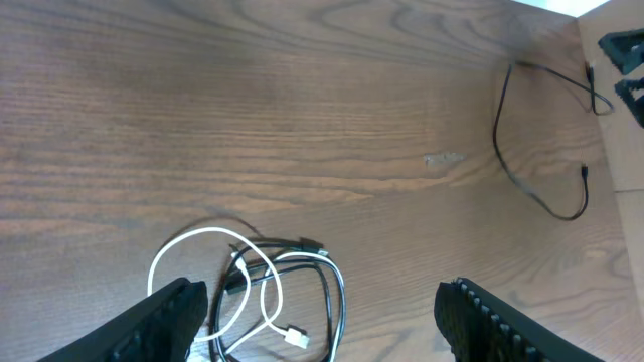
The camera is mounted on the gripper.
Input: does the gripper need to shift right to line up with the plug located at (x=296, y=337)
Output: no
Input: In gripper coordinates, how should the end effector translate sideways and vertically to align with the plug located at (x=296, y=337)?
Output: 3.1 centimetres left, 24.1 centimetres down
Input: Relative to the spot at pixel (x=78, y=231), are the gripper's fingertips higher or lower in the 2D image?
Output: lower
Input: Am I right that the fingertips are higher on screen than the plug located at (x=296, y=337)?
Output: yes
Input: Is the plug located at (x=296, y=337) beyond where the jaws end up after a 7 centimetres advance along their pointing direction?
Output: yes
